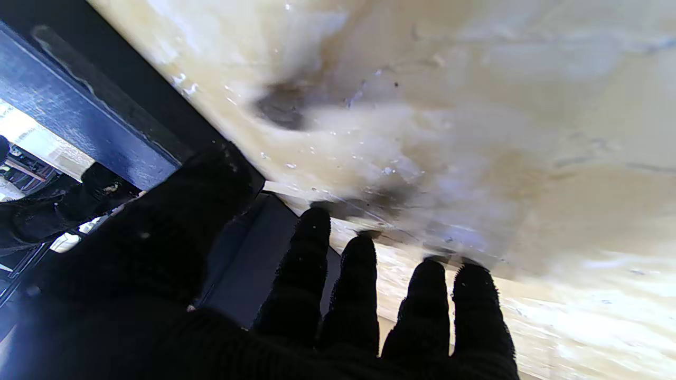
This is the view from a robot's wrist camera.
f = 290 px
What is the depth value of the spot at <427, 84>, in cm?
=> 7.0 centimetres
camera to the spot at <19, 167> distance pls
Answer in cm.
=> 243.9 centimetres
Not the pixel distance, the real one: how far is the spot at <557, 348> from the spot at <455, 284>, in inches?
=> 5.9 inches
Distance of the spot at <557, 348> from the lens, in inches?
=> 8.3 inches
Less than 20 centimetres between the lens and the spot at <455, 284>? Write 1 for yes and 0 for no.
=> 1
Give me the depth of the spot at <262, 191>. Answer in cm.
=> 18.5 centimetres
